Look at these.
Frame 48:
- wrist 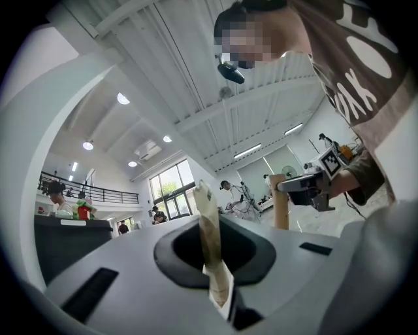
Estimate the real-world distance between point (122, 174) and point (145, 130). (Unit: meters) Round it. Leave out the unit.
3.5

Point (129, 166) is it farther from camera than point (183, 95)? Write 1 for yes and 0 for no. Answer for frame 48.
1

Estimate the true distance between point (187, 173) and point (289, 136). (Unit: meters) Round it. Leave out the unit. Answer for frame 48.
6.7

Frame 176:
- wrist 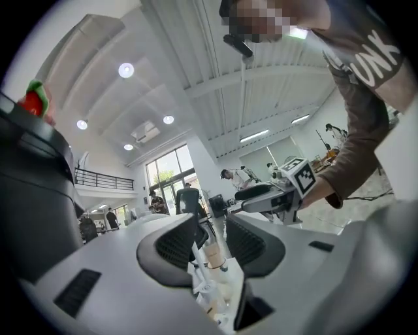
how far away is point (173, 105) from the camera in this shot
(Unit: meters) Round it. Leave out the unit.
4.0

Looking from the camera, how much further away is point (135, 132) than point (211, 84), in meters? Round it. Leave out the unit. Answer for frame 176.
3.1

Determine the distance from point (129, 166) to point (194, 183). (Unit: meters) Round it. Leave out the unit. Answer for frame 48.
5.2

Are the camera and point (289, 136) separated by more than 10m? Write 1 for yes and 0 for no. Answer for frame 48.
0

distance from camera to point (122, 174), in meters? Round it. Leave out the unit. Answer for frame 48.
5.5

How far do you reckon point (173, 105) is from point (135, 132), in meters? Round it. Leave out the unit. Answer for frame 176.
2.6

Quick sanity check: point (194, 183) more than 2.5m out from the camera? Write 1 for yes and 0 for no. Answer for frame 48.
1

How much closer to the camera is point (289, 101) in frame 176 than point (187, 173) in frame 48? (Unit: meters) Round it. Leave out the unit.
3.5

